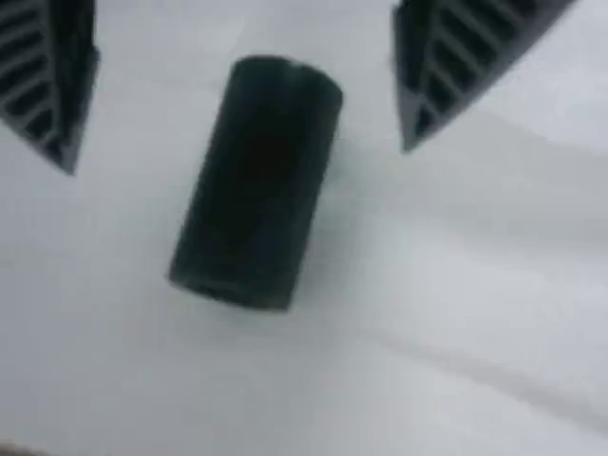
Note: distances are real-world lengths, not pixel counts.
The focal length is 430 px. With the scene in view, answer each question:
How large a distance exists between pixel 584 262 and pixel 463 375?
0.184ft

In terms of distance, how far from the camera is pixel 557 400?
0.505 feet

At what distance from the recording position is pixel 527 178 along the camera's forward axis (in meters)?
0.139

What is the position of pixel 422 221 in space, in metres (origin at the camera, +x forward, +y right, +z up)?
(0.145, 0.042, 0.000)

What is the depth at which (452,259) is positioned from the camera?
0.147 metres

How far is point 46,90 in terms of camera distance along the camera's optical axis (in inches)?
3.14

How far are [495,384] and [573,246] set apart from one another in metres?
0.055

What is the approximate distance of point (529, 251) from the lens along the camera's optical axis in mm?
145

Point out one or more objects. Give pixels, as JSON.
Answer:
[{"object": "black sleeve", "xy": [256, 181]}]

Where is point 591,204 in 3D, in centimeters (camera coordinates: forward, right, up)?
(13.9, 9.4, 0.5)

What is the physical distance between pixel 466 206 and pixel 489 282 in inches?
1.10

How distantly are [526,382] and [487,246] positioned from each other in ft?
0.172

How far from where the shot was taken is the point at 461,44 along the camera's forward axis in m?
0.069

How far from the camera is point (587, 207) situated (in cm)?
14.0

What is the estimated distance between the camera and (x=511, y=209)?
5.59 inches
